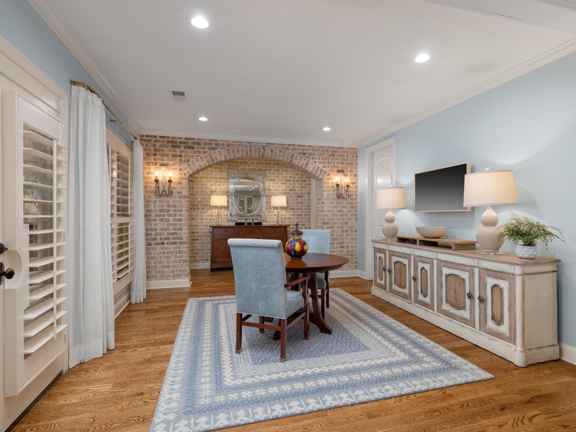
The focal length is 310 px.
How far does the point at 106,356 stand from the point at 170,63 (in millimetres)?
2655

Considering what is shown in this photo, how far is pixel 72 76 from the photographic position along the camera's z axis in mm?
2605

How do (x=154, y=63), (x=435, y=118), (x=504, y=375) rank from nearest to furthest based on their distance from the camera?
(x=504, y=375) < (x=154, y=63) < (x=435, y=118)

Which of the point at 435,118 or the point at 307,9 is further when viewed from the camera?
the point at 435,118

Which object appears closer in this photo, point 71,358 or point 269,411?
point 269,411

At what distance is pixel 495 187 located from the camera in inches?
105

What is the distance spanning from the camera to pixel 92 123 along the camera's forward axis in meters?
2.65

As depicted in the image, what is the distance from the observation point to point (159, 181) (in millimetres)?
5120

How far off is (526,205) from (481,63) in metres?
1.37

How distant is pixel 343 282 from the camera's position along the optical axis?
17.8ft

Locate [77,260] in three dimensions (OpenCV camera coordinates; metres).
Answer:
(-1.70, 0.36, 2.56)

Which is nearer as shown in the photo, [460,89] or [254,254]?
[254,254]

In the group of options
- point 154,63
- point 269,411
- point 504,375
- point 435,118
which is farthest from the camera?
point 435,118

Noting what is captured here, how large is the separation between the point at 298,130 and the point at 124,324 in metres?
3.62

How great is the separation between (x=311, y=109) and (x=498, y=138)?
2.16 metres

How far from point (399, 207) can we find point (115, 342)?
375cm

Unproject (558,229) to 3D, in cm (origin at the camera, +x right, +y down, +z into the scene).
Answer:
(227, 12, 249)

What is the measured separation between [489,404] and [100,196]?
3.34 meters

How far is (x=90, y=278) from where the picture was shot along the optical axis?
262 cm

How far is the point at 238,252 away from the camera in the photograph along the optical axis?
8.44ft

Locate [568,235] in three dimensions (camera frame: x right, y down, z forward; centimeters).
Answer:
(229, 16, 243)

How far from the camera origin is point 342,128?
16.0 feet

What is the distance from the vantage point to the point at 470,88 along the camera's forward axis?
3.29m
